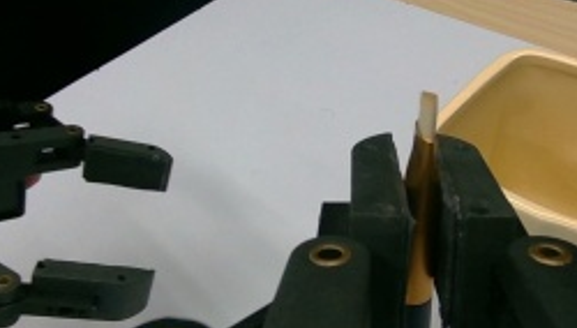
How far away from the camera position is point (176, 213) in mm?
364

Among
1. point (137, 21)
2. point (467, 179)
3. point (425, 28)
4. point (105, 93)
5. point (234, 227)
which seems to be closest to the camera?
point (467, 179)

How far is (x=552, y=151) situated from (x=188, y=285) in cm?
22.4

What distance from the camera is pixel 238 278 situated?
1.022 ft

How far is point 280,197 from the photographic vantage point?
1.137ft

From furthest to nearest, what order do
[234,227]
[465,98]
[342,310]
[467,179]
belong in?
1. [234,227]
2. [465,98]
3. [467,179]
4. [342,310]

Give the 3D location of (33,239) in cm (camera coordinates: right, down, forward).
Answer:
(-17.8, 5.3, 38.9)

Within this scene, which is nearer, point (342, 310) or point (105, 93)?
point (342, 310)

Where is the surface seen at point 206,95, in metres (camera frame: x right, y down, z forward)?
(-0.069, -0.060, 0.452)

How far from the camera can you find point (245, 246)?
32.7cm

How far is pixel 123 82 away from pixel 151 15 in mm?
683

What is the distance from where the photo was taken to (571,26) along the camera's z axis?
411 mm

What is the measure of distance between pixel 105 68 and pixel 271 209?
11.24 inches

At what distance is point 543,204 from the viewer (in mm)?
257

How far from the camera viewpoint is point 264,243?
323 mm

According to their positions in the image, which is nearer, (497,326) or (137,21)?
(497,326)

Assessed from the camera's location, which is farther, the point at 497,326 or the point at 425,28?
the point at 425,28

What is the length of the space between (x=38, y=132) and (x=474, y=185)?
217 millimetres

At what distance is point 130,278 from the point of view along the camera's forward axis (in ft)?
0.699

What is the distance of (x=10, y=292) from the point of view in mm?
194

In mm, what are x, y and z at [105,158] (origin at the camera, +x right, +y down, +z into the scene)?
(-88, -3, 262)

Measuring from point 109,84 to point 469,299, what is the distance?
0.485 meters

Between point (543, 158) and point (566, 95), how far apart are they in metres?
0.043
